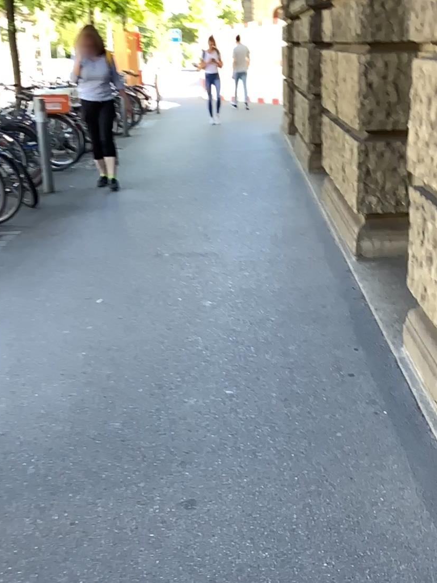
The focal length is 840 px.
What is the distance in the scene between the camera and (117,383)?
3.62 meters

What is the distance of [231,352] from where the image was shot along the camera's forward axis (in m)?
3.89

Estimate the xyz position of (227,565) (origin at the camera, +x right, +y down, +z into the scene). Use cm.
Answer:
(2, 76, 229)

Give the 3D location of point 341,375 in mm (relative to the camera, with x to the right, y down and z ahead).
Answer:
(521, 358, 3526)

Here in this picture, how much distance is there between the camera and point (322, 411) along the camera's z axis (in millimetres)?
3206

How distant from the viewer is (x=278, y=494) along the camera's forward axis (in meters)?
2.64

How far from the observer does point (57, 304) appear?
479cm

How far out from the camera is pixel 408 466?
2733 millimetres

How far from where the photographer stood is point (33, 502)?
2.70 m

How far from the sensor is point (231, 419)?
3.20 meters

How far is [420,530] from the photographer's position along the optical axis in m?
2.37

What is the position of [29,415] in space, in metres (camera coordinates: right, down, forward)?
(-0.74, 0.49, 3.36)
